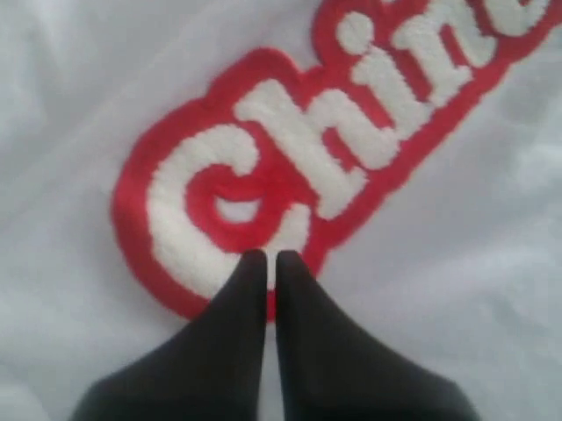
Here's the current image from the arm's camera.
Would the point at x=492, y=321 be more than 31 cm from the camera in this shot?
No
Tell me how far it is between the point at x=320, y=255 and the point at x=334, y=348. Use a full sentence.
A string stretched from the point at x=320, y=255 to the point at x=334, y=348 would measure 11.1 cm.
If I'm looking through this camera, how far away is the point at x=38, y=286? Use a full sentence.
Along the camera's viewing axis, the point at x=38, y=286 is 14.8 cm out.
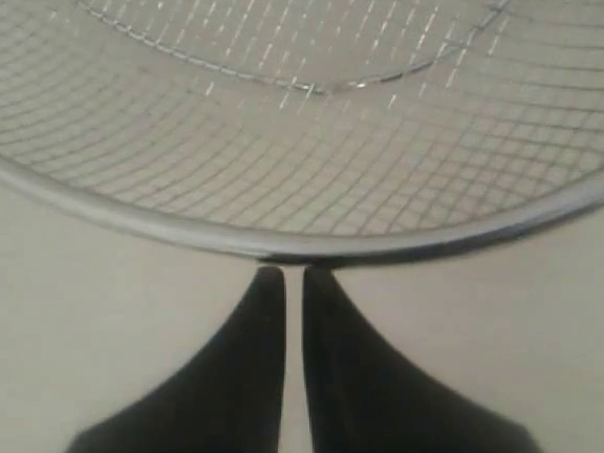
Would the point at x=215, y=427 be more than 4 cm from the camera in this shot?
Yes
Tell me how far it is between the point at x=363, y=411 and the point at x=181, y=413. Use a full sentence.
A string stretched from the point at x=363, y=411 to the point at x=181, y=413 would measure 2.3 cm.
If I'm looking through this camera, how far away is the point at x=402, y=443? Use a full sentence.
Along the camera's viewing axis, the point at x=402, y=443 is 5.8 cm out.
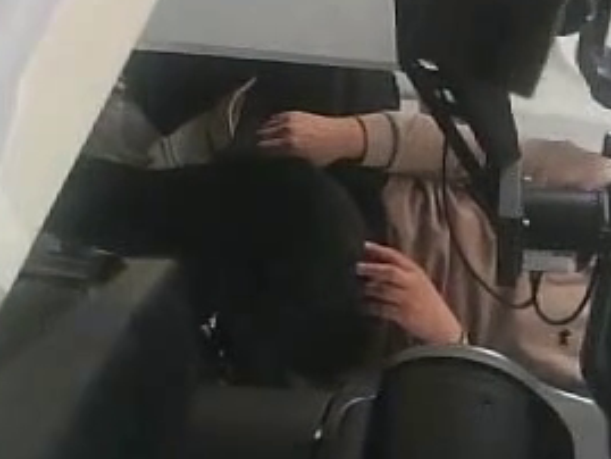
Would the point at x=489, y=167 be more than 70 cm from the camera in this shot?
Yes
Tell me how far it is between the point at x=30, y=294 and the point at x=591, y=221. Use a full sentence.
A string stretched from the point at x=30, y=294 to the point at x=591, y=221 would measure 90.1 cm.
If I'm looking through this camera, how far away is the point at x=591, y=221? Use a full sentence.
Along the camera's viewing axis, the point at x=591, y=221 is 119.8 cm out.
